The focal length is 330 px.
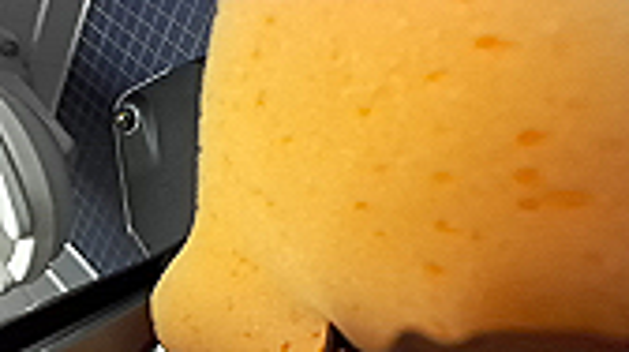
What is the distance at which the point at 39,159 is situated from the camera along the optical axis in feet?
1.893

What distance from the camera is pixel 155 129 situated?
56.7cm

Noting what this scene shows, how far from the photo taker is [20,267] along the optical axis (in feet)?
1.929

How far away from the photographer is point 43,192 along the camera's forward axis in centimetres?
58.0

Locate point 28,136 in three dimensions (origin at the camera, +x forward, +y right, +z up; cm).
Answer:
(57.5, -49.2, 7.5)

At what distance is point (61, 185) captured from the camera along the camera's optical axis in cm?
60.5

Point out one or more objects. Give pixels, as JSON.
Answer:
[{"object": "sponge", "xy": [402, 170]}]

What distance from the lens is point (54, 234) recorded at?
1.957 feet

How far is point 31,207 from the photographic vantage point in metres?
0.581

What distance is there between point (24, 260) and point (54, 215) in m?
0.096

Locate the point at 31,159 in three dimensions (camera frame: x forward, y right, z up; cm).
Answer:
(57.6, -48.6, 3.5)

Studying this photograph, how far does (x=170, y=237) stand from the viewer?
55.3 centimetres
